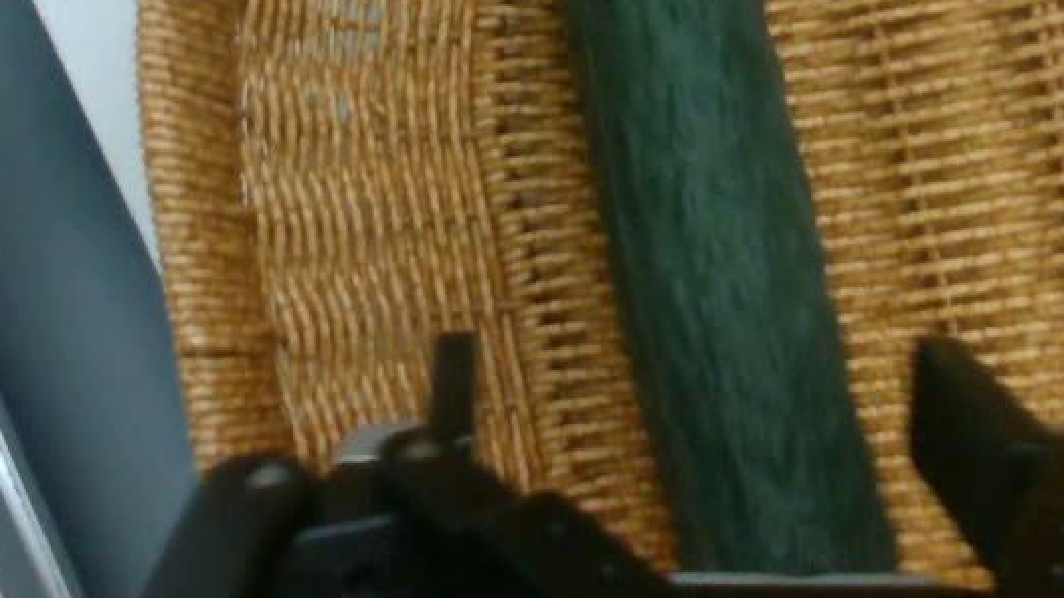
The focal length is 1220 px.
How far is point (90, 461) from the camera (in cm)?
51.9
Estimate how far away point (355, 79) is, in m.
0.275
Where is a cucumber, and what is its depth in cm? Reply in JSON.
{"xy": [690, 186], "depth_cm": 22.2}
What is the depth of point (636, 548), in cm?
27.0
